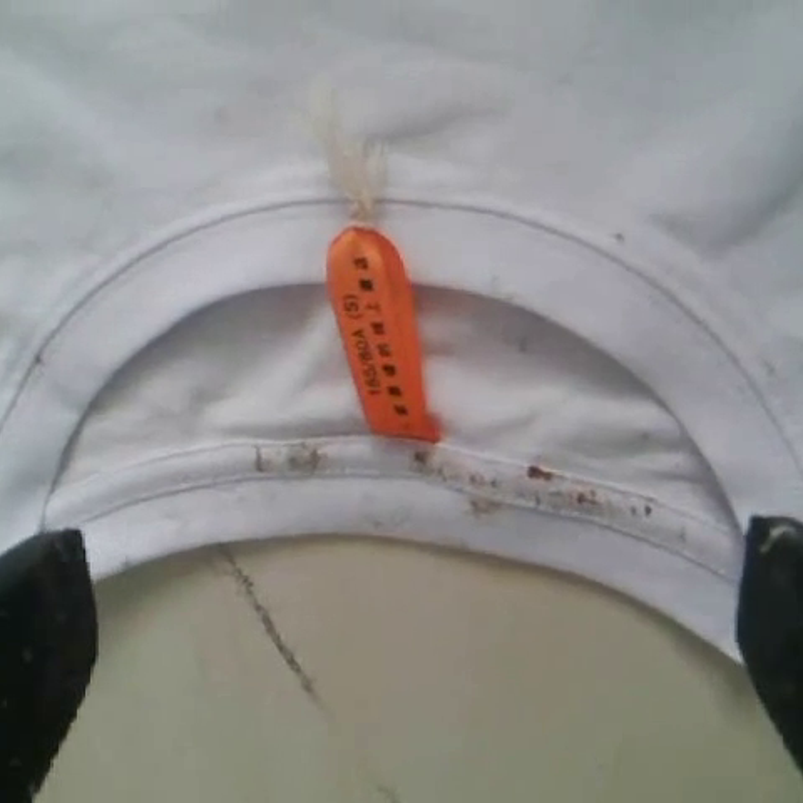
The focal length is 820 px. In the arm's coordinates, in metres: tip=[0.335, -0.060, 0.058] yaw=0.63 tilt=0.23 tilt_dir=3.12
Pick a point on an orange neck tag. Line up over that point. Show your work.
Orange neck tag: pixel (368, 288)
Going straight down, the gripper lands at: (472, 433)
Error right in the image: about -0.023 m
Error up in the image: about 0.035 m
Image right, in the arm's axes = (cos(yaw), sin(yaw)) = (cos(0.63), sin(0.63)) = (0.808, 0.589)
Image up, in the arm's axes = (-sin(yaw), cos(yaw)) = (-0.589, 0.808)
Move = error right * image right + error up * image up = -0.023 * (0.808, 0.589) + 0.035 * (-0.589, 0.808) = (-0.039, 0.015) m
Target = tip + move = (0.335, -0.060) + (-0.039, 0.015) = (0.296, -0.045) m
Length of the move = sqrt((-0.039)^2 + 0.015^2) = 0.042 m
Lined up to begin with (within 0.02 m)? 0.042 >= 0.02, so no
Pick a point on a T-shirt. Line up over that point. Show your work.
T-shirt: pixel (663, 213)
Going straight down, the gripper lands at: (472, 433)
Error right in the image: about 0.039 m
Error up in the image: about 0.051 m
Image right, in the arm's axes = (cos(yaw), sin(yaw)) = (cos(0.63), sin(0.63)) = (0.808, 0.589)
Image up, in the arm's axes = (-sin(yaw), cos(yaw)) = (-0.589, 0.808)
Move = error right * image right + error up * image up = 0.039 * (0.808, 0.589) + 0.051 * (-0.589, 0.808) = (0.001, 0.064) m
Target = tip + move = (0.335, -0.060) + (0.001, 0.064) = (0.336, 0.004) m
Length of the move = sqrt(0.001^2 + 0.064^2) = 0.064 m
Lined up to begin with (within 0.02 m)? 0.064 >= 0.02, so no
